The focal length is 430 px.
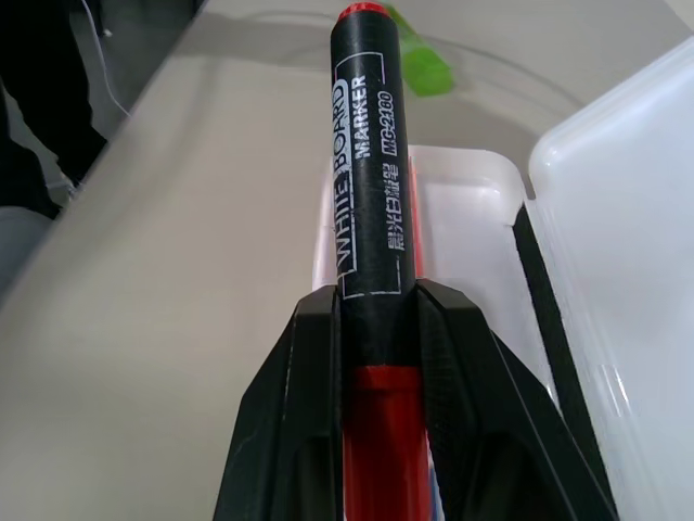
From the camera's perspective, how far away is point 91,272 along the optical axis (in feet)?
0.623

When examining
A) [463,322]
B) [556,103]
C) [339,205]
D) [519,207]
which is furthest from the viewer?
[556,103]

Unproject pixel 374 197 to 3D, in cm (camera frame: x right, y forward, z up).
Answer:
(0.7, 9.4, 1.4)

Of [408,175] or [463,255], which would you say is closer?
[408,175]

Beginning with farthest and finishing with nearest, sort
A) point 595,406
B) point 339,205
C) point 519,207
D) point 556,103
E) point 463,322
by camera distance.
point 556,103, point 519,207, point 595,406, point 339,205, point 463,322

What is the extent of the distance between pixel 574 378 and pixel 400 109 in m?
0.120

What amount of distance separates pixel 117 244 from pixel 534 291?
18.9 centimetres

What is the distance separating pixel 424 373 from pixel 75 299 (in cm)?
16.4

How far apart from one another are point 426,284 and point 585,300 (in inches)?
4.46

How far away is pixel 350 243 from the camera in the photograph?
0.092 metres

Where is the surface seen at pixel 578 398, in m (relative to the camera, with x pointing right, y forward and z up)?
(0.085, 0.151, -0.050)

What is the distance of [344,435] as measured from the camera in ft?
0.275

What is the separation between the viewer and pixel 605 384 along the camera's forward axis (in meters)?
0.153

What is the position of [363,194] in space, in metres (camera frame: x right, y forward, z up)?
(0.005, 0.094, 0.014)

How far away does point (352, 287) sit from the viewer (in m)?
0.090

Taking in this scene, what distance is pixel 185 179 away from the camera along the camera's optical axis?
22.7 centimetres

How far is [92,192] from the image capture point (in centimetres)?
21.9

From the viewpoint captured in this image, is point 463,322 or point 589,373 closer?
point 463,322

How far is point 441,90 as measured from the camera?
0.916 feet

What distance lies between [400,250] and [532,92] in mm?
246

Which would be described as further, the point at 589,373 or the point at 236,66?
the point at 236,66

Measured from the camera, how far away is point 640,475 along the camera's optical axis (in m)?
0.136

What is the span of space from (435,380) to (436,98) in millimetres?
242
